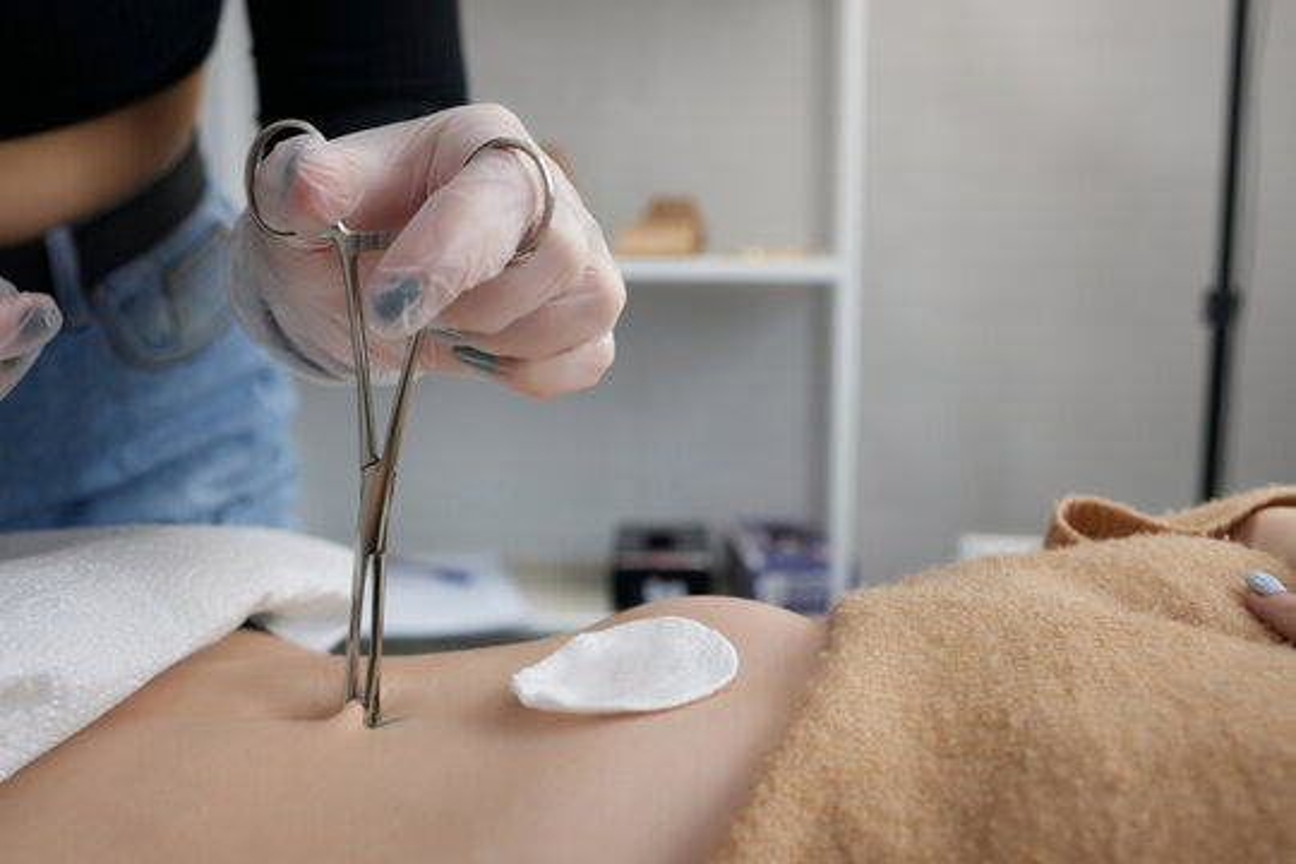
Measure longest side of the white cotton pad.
6.2 cm.
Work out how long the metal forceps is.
close to 16.5 cm
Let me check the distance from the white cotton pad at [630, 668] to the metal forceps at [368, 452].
Straight line: 9.4 cm.
